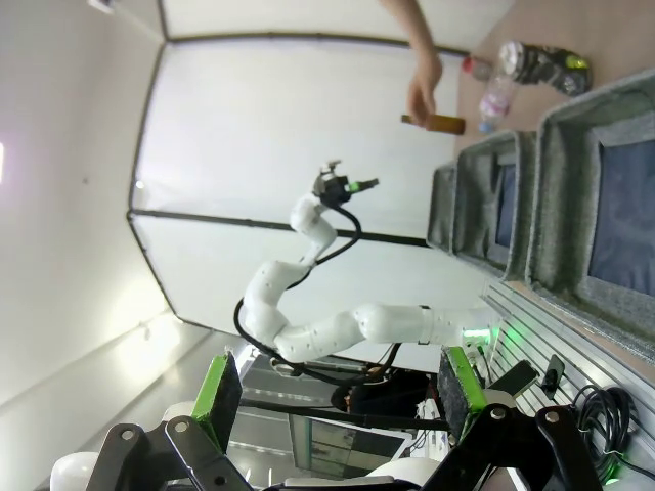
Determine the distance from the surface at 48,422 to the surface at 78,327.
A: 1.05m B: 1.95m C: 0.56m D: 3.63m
C
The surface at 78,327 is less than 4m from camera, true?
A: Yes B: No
A
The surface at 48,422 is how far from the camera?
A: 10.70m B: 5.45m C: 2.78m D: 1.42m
D
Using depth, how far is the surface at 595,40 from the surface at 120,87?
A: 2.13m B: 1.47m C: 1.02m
A
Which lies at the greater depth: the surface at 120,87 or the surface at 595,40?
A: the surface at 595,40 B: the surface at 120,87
B
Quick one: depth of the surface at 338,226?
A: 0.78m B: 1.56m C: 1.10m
B
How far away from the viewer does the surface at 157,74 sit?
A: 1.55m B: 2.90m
A
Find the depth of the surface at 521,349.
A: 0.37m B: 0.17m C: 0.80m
C
